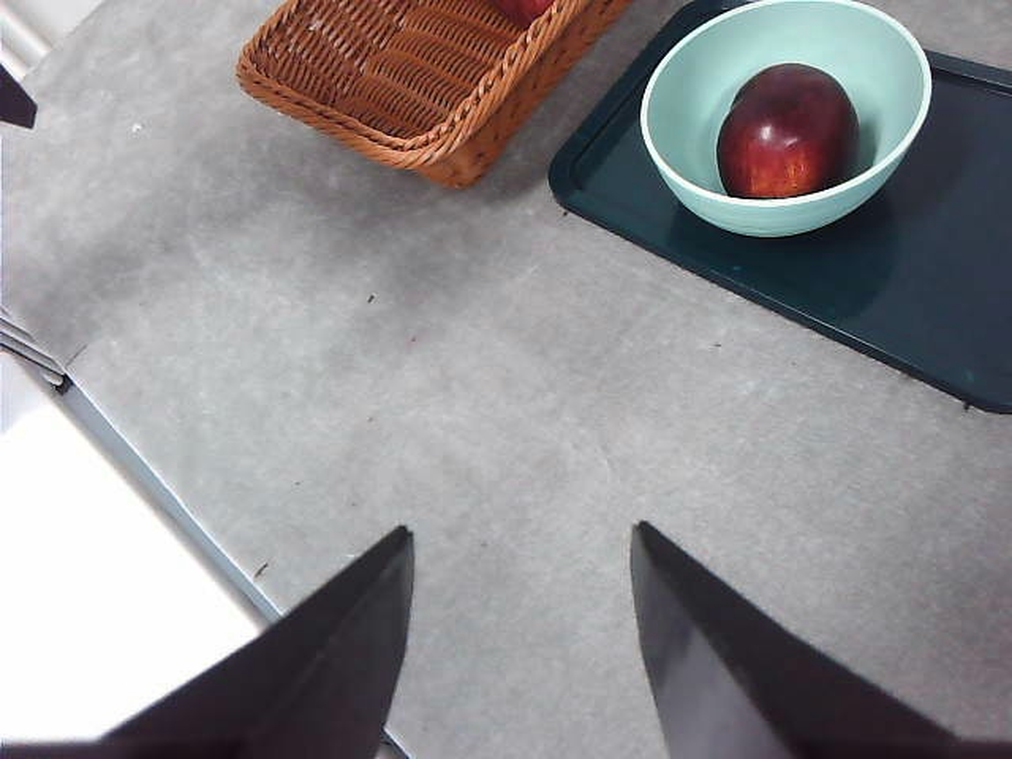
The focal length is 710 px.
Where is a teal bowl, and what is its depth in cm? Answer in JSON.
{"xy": [845, 38], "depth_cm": 32.9}
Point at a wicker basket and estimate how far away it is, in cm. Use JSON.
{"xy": [422, 86], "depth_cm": 46.4}
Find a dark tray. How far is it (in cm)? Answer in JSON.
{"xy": [905, 280], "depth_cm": 32.0}
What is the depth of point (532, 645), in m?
0.303
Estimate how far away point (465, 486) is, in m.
0.343
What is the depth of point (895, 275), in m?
0.322
